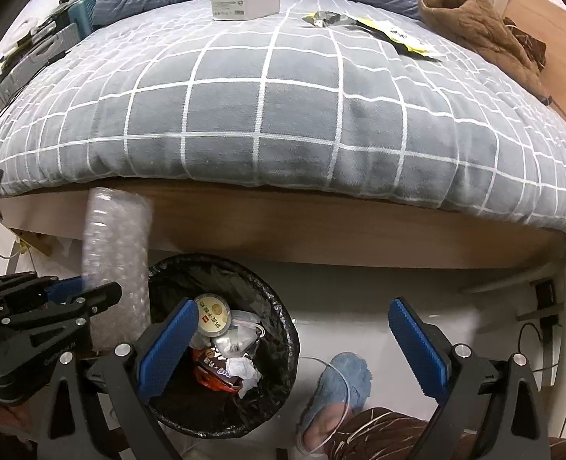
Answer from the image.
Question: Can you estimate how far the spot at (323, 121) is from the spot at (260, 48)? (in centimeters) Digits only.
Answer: 7.5

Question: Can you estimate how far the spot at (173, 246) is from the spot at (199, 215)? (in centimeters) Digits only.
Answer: 12.6

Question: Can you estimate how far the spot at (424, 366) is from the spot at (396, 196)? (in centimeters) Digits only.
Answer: 12.4

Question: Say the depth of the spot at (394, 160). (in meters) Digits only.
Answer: 0.139

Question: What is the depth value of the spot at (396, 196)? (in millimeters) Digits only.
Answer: 158

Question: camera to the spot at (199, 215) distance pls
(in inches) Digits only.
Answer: 9.6

